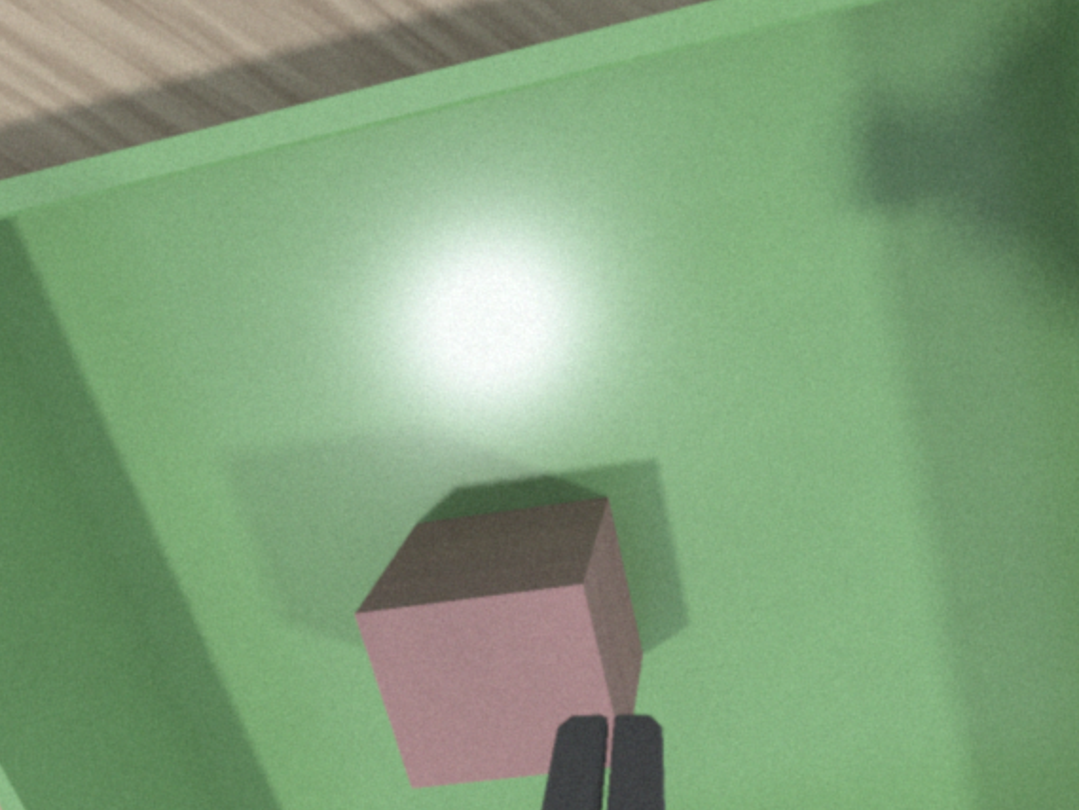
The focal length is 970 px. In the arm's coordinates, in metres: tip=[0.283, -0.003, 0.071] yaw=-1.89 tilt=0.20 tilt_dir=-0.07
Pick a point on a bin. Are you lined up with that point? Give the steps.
Bin: pixel (662, 317)
Spot straight below the gripper: (679, 364)
Offset right in the image ≈ -0.004 m
Offset up in the image ≈ 0.011 m
Image right, in the arm's axes = (cos(yaw), sin(yaw)) = (cos(-1.89), sin(-1.89)) = (-0.314, -0.949)
Image up, in the arm's axes = (-sin(yaw), cos(yaw)) = (0.949, -0.314)
Move = offset right · image right + offset up · image up = -0.004 · (-0.314, -0.949) + 0.011 · (0.949, -0.314) = (0.012, 0.000) m
Target = tip + move = (0.283, -0.003) + (0.012, 0.000) = (0.295, -0.003) m
Distance to move = √(0.012² + 0.000²) = 0.012 m
Lined up (within 0.02 m)? 0.012 < 0.02, so yes
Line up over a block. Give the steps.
Block: pixel (501, 638)
Spot straight below the gripper: (679, 364)
Offset right in the image ≈ -0.038 m
Offset up in the image ≈ -0.050 m
Image right, in the arm's axes = (cos(yaw), sin(yaw)) = (cos(-1.89), sin(-1.89)) = (-0.314, -0.949)
Image up, in the arm's axes = (-sin(yaw), cos(yaw)) = (0.949, -0.314)
Move = offset right · image right + offset up · image up = -0.038 · (-0.314, -0.949) + (-0.050) · (0.949, -0.314) = (-0.036, 0.052) m
Target = tip + move = (0.283, -0.003) + (-0.036, 0.052) = (0.247, 0.049) m
Distance to move = √((-0.036)² + 0.052²) = 0.063 m
Lined up already (within 0.02 m)? 0.063 ≥ 0.02, so no
